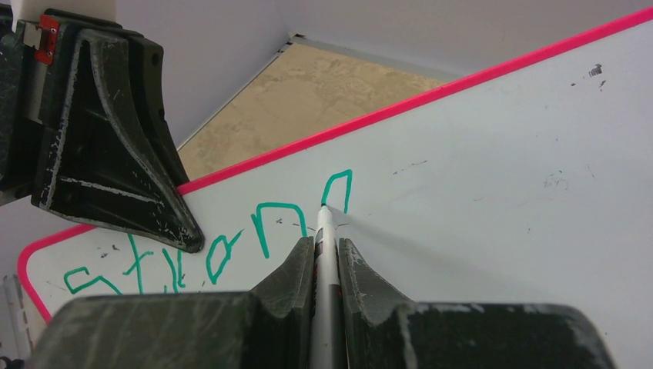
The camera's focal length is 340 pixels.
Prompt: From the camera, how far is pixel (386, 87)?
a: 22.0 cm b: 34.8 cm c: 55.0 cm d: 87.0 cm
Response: c

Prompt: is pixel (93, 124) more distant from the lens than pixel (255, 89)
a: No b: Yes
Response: a

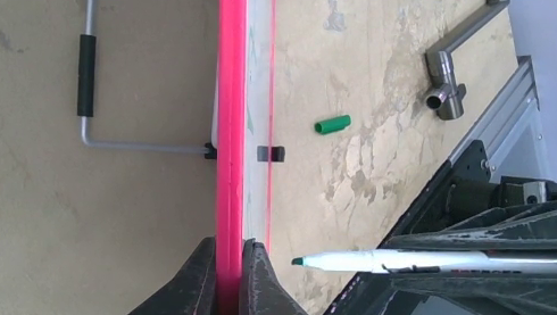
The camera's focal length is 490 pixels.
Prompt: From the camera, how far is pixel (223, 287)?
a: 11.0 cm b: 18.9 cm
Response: a

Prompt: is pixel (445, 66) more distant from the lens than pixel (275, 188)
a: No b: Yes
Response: b

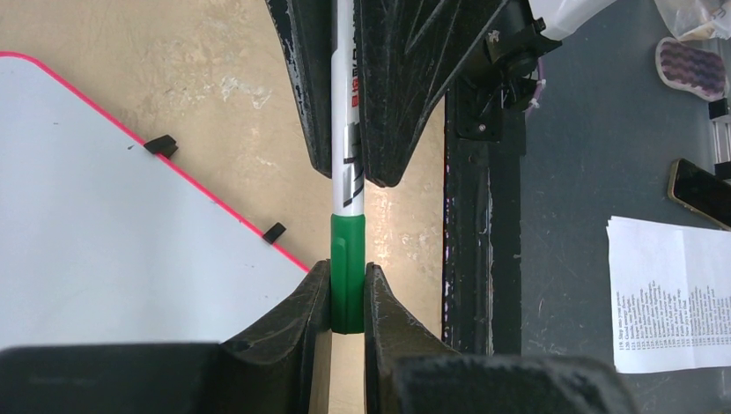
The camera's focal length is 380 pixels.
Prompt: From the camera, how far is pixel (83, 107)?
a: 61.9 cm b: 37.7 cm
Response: b

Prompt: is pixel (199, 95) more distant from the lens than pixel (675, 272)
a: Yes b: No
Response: b

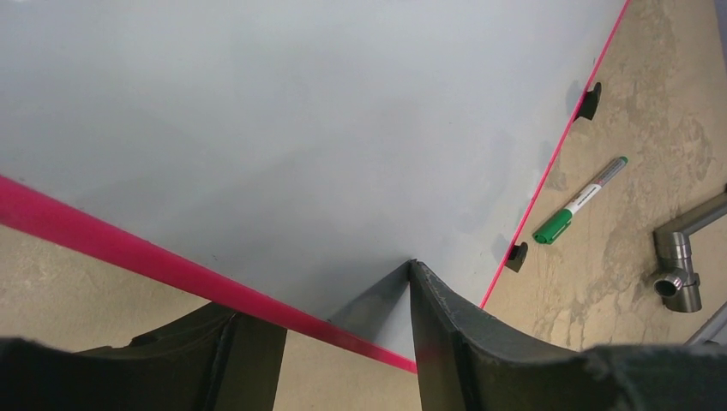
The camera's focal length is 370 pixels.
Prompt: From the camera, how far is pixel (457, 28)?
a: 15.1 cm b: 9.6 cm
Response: a

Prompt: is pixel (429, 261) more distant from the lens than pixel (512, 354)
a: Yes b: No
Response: a

